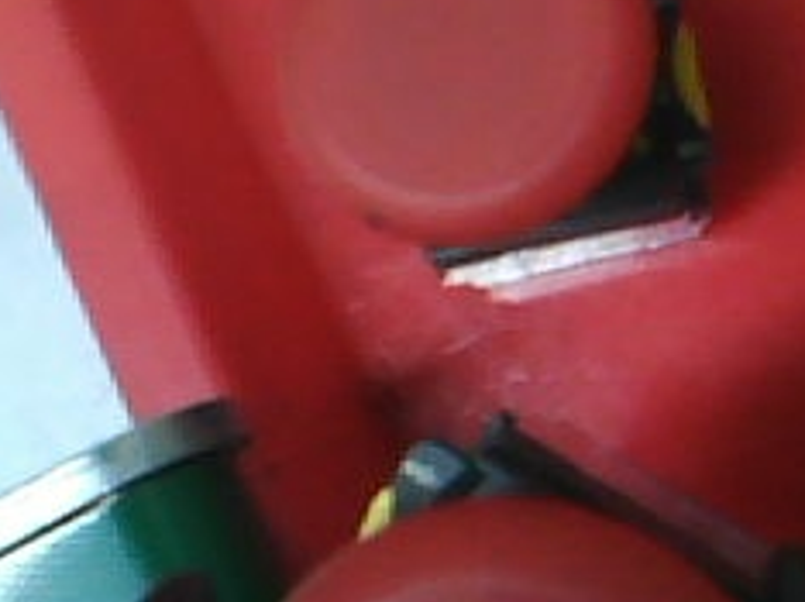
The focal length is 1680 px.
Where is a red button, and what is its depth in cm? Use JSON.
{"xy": [473, 43], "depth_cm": 15.4}
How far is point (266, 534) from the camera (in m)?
0.179
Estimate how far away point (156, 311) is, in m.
0.208
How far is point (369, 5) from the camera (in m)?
0.154
